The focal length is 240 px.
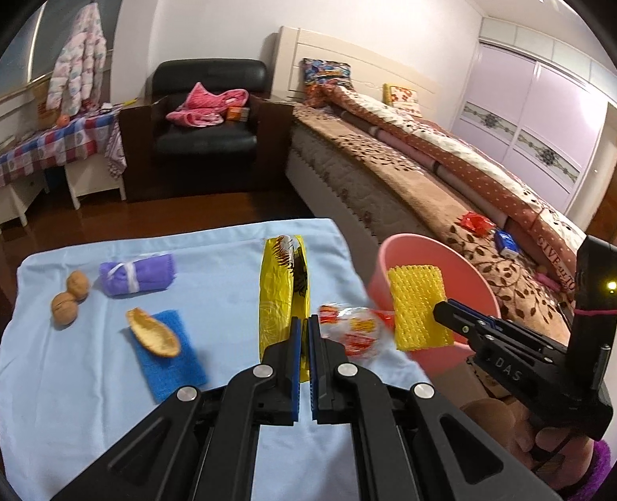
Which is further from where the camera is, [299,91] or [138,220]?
[299,91]

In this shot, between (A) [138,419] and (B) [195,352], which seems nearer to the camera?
(A) [138,419]

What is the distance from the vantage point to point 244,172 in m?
1.276

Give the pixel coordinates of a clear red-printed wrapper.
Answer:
(353, 331)

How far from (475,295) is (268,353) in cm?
40.5

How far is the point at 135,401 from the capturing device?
5.83 inches

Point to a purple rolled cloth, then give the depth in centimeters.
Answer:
(139, 272), 22.5 centimeters

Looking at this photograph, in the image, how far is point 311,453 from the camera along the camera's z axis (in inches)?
6.13

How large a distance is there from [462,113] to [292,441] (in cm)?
346.8

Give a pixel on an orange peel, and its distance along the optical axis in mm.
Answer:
(152,334), 192 mm

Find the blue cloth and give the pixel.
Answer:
(89,390)

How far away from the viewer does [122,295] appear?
22.3cm

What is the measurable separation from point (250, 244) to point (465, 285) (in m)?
0.371

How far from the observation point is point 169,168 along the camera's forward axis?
3.546ft

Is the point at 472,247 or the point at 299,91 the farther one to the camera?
the point at 299,91

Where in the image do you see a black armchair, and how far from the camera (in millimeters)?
(205, 143), 1083 millimeters

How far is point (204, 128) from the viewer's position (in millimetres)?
1131

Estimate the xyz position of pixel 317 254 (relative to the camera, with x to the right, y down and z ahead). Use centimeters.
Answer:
(1.2, 0.6, 34.2)

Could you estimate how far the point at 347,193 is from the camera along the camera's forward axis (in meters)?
0.890

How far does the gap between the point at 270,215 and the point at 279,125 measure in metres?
0.493

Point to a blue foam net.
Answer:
[167,362]

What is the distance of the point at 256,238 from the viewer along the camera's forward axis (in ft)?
1.089

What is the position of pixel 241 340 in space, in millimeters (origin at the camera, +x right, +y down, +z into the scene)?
(-68, 91, 230)
